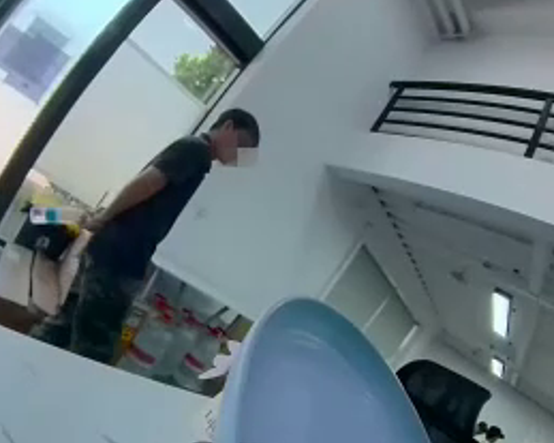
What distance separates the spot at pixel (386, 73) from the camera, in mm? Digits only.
3482
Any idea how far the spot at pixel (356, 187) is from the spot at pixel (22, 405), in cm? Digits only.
360.2
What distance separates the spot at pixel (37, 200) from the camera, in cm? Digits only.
195.8
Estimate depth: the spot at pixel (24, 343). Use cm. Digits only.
32.5
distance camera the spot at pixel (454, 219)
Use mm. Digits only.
3088
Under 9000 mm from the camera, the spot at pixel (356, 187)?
yes
